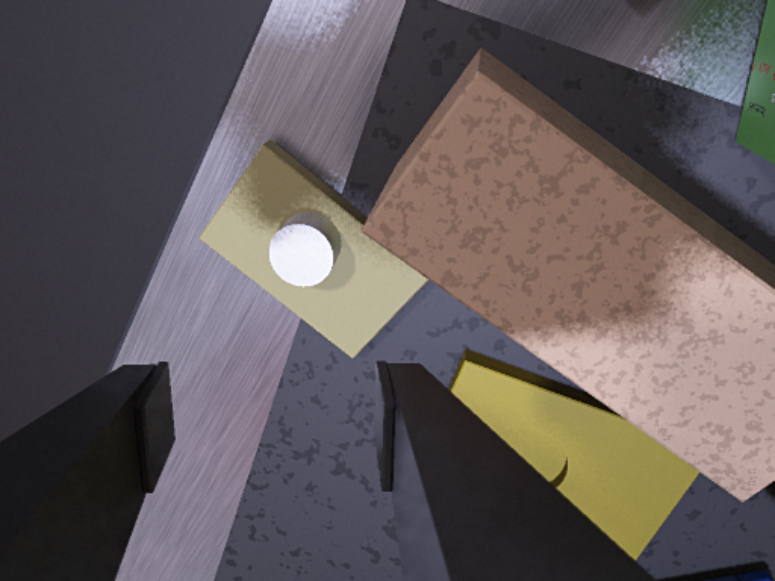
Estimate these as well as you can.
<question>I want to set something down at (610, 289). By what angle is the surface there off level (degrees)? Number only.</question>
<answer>0</answer>
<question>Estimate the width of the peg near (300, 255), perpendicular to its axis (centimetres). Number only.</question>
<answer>2.0</answer>
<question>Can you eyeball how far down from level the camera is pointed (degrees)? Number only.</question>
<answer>65</answer>
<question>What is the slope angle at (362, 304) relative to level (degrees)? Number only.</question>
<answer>0</answer>
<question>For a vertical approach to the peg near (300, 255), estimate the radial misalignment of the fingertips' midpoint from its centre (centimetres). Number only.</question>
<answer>1.7</answer>
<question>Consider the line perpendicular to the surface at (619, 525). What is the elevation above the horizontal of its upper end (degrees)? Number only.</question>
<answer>90</answer>
